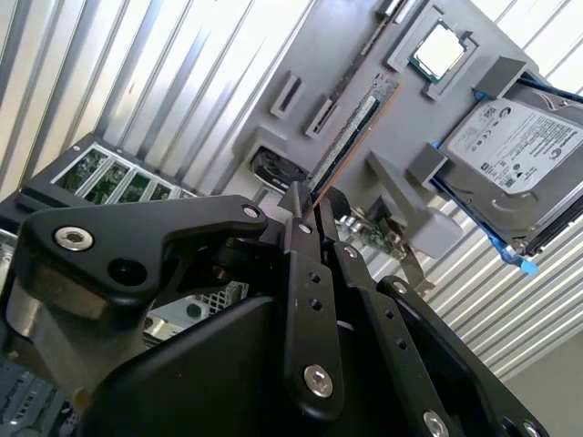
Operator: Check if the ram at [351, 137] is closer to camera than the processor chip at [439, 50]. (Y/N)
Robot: Y
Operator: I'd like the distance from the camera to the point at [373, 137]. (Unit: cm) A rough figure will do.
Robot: 34
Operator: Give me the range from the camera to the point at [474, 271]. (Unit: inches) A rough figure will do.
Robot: 18
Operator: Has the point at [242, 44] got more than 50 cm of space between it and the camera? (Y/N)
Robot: N
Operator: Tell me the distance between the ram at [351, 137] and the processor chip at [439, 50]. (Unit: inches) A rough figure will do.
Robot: 9
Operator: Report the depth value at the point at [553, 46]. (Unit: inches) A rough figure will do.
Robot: 13
